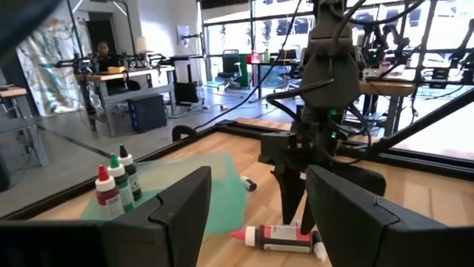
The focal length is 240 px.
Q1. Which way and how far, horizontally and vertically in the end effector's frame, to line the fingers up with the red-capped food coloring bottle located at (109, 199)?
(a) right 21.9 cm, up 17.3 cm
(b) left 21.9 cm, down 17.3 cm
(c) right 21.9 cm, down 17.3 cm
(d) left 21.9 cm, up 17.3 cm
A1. b

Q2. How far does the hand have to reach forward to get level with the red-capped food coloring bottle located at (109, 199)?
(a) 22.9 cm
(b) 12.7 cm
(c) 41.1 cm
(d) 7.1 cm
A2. a

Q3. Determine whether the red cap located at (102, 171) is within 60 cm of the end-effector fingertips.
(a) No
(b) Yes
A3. b

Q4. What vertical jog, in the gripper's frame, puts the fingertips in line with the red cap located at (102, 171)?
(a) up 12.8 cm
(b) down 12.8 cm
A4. b

